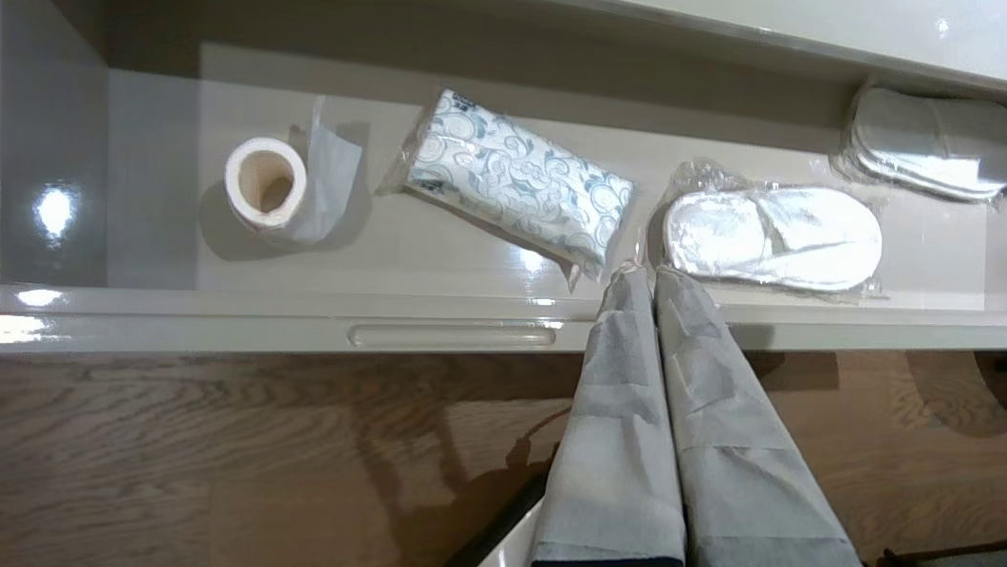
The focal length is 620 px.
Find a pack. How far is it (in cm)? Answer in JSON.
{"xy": [519, 182], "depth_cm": 53.6}
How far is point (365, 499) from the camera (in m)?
0.931
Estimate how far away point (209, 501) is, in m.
0.861
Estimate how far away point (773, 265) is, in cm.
66.3
